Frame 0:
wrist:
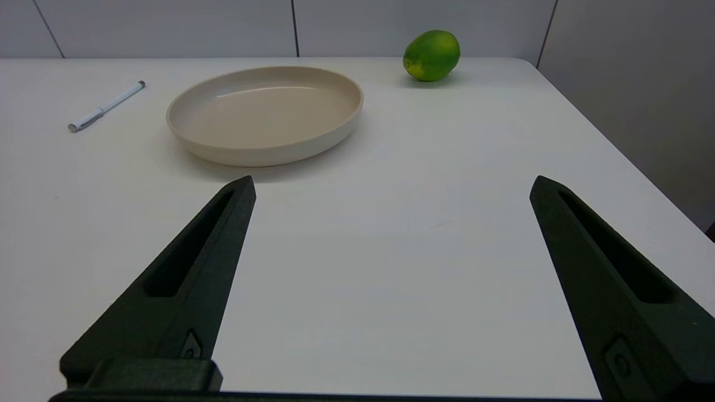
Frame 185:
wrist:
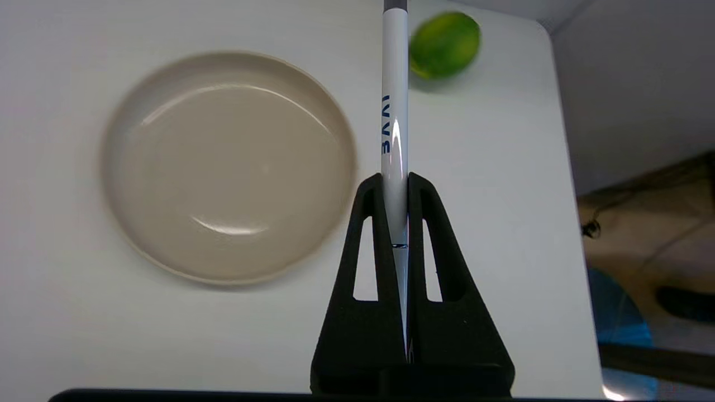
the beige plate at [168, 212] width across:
23 centimetres
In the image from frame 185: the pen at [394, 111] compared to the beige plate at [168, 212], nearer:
The pen
